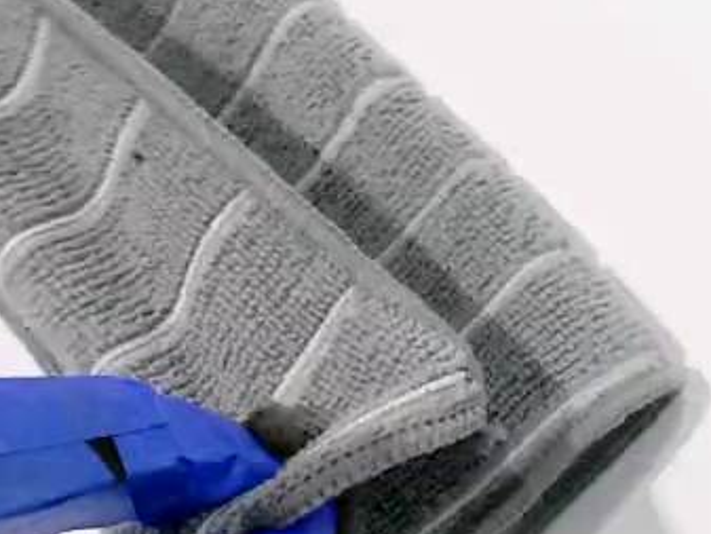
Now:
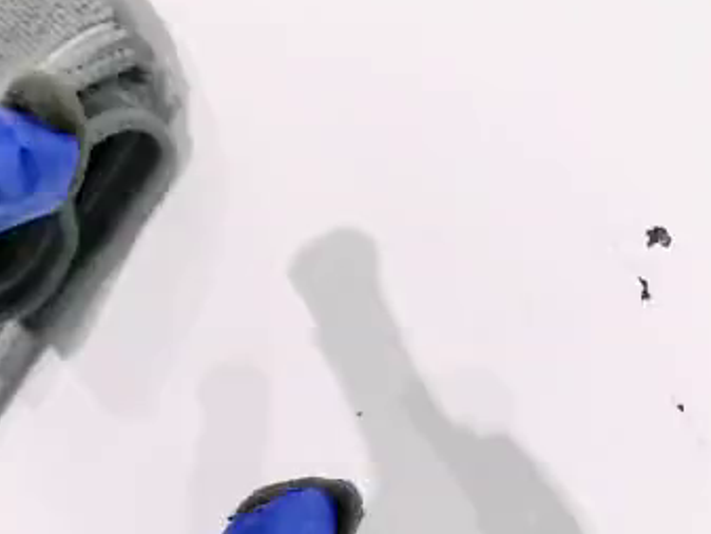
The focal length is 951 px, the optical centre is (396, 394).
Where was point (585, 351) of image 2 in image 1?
out of view
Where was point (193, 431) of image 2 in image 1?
hidden
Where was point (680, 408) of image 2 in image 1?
out of view
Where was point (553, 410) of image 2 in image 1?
out of view
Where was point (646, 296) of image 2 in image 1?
out of view
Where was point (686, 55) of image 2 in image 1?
out of view
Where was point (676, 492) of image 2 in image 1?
out of view
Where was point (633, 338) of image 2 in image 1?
out of view
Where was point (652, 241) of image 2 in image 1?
out of view
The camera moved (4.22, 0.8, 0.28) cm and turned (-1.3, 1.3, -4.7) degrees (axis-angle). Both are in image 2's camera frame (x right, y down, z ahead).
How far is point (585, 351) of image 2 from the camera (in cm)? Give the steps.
Match in image 1: out of view, so can't triangulate
Depth by eye ≈ 15.5 cm
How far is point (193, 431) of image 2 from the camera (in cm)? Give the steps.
Match in image 1: hidden, so can't triangulate
Depth by eye ≈ 19.6 cm
